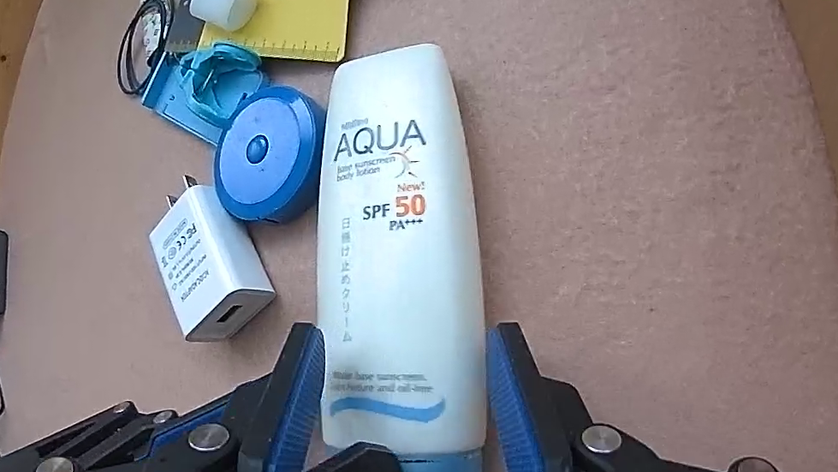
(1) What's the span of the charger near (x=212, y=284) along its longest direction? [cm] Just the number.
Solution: 5.4
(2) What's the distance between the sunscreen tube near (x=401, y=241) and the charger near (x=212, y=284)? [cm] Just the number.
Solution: 7.5
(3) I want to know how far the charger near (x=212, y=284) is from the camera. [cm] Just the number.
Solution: 16.6
